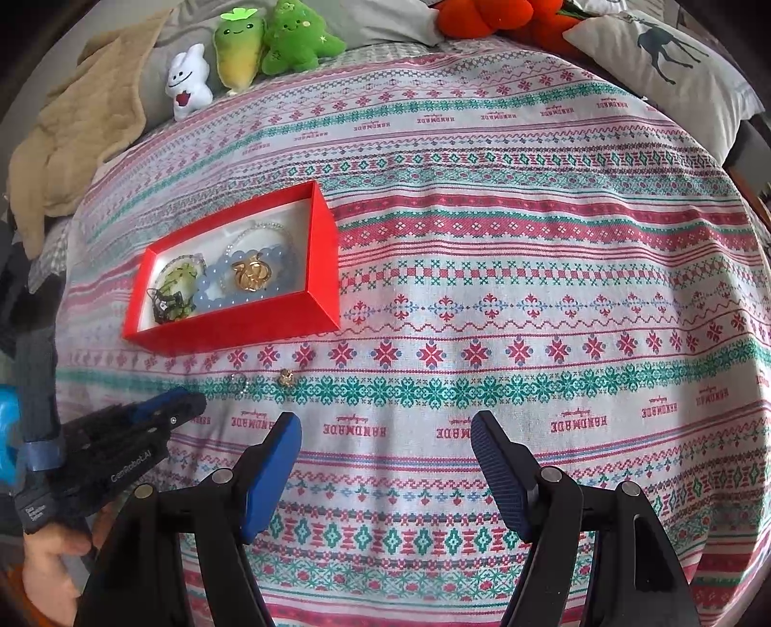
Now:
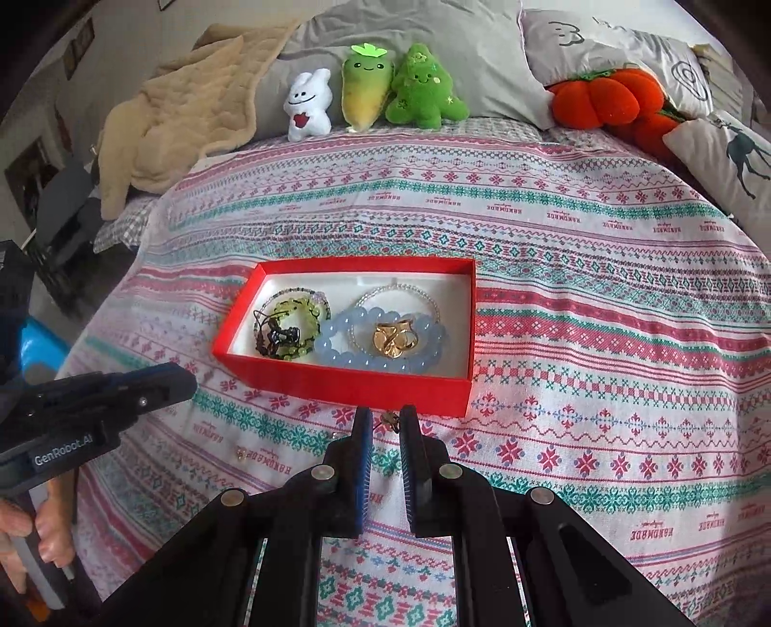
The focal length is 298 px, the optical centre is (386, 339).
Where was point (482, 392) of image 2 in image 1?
[352, 302]
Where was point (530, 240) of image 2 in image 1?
[398, 149]
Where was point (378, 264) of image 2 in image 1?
[237, 212]
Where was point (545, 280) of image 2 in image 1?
[412, 181]
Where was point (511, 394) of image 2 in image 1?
[379, 297]
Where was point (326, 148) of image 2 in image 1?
[204, 119]
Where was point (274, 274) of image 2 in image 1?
[162, 251]
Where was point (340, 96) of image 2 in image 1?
[216, 65]
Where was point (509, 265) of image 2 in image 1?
[374, 177]
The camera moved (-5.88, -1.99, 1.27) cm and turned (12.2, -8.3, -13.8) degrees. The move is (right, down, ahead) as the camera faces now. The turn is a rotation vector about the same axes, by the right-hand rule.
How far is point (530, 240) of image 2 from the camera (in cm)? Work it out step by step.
Same point in image 1: (398, 149)
Lens distortion: too large to triangulate
Depth by eye ≈ 27.1 cm
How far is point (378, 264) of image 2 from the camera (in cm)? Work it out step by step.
Same point in image 1: (237, 212)
Lens distortion: too large to triangulate
Depth by eye ≈ 21.4 cm
